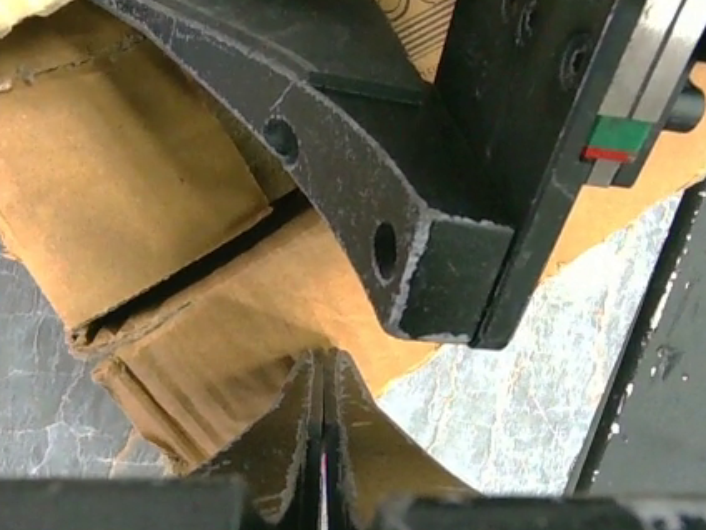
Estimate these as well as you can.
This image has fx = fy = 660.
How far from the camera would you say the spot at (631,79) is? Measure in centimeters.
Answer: 7.5 cm or so.
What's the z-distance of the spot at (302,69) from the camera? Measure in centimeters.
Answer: Estimated at 10.3 cm.
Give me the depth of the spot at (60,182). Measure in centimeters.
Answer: 12.7 cm.
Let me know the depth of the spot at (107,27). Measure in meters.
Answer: I'd estimate 0.135 m.
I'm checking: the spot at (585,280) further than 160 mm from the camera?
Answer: Yes
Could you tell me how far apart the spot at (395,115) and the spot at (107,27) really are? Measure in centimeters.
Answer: Close to 7.2 cm.
